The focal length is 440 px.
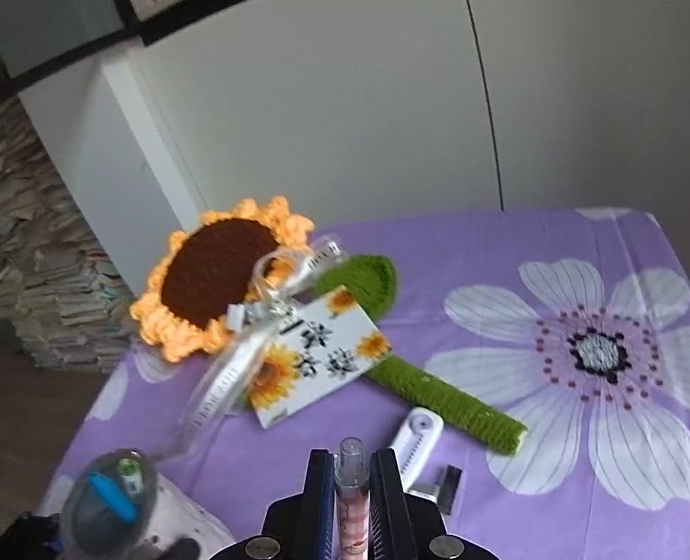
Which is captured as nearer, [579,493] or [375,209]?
[579,493]

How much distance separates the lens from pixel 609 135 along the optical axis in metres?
0.55

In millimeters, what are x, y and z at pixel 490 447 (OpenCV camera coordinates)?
(93, 104, 256)

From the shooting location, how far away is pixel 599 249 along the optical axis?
1.227 feet

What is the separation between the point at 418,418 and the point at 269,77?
1.806 ft

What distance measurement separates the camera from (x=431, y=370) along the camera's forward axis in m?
0.32

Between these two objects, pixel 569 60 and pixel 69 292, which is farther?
pixel 69 292

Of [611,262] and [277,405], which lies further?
[611,262]

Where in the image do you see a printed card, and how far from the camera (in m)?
(318, 360), 0.321 m

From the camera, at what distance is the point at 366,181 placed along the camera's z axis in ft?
2.30

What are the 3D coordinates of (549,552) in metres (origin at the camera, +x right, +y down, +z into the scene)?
(0.113, 0.145, 0.189)

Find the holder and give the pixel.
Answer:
(110,510)

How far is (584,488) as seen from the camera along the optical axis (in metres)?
0.21

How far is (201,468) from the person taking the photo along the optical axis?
11.90 inches

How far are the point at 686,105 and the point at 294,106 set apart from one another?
0.59m

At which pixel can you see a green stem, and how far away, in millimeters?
(439, 396), 273 millimeters

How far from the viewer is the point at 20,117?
740 mm

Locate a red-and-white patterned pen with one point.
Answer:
[354,546]

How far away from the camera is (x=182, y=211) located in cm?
75.3

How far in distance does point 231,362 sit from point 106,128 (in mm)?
565

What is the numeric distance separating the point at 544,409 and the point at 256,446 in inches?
8.18
